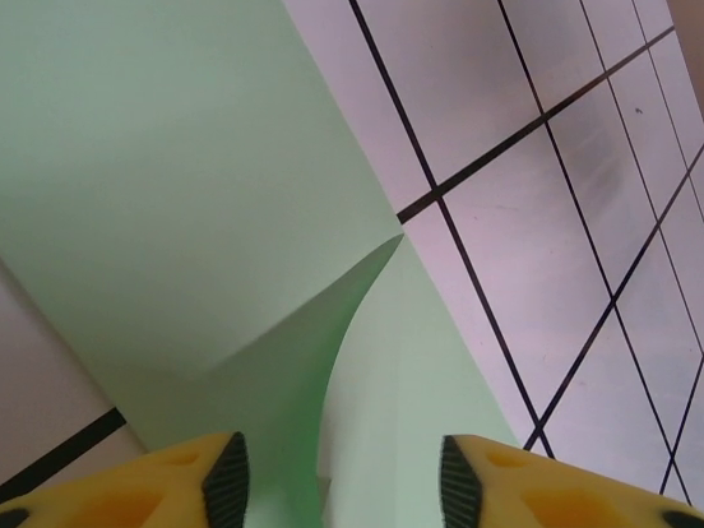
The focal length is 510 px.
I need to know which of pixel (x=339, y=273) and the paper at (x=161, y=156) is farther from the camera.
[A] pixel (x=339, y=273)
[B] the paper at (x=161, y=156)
A
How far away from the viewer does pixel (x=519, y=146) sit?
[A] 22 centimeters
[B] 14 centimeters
A
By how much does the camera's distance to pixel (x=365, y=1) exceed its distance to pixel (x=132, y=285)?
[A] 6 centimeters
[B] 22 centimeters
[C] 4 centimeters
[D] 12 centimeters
A
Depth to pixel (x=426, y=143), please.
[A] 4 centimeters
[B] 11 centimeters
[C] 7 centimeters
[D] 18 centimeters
D
